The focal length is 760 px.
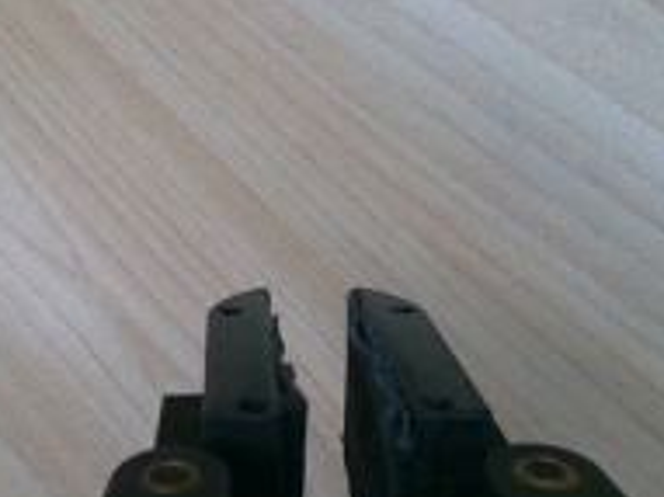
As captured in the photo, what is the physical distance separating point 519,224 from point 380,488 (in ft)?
0.256

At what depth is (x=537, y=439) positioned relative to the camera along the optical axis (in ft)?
0.467

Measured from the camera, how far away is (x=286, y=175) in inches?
6.05

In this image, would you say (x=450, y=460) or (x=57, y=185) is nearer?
(x=450, y=460)

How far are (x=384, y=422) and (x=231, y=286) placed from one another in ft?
0.243

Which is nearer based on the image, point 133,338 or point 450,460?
point 450,460

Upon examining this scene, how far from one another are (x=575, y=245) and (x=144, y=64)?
0.310 feet

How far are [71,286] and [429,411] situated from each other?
102mm

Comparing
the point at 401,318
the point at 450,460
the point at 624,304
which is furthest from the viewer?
the point at 624,304

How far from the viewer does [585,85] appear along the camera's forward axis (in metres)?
0.151

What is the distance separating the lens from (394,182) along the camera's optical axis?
0.498ft

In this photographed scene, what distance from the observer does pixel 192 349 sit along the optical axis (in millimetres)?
150

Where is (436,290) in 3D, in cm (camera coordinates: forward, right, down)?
(14.8, 2.0, 0.8)

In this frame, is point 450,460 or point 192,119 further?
point 192,119

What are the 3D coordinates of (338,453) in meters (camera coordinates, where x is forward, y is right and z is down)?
(0.144, 0.001, 0.040)

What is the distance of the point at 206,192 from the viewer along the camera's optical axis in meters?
0.155

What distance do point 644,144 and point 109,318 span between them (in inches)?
4.29

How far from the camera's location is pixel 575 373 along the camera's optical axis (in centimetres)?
14.4

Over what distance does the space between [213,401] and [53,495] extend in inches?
3.58

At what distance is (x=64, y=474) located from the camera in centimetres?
14.8

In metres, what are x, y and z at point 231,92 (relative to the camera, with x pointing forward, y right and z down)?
(0.157, -0.021, -0.032)

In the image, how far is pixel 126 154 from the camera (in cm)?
15.7

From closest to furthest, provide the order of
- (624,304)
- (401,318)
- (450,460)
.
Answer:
(450,460) → (401,318) → (624,304)
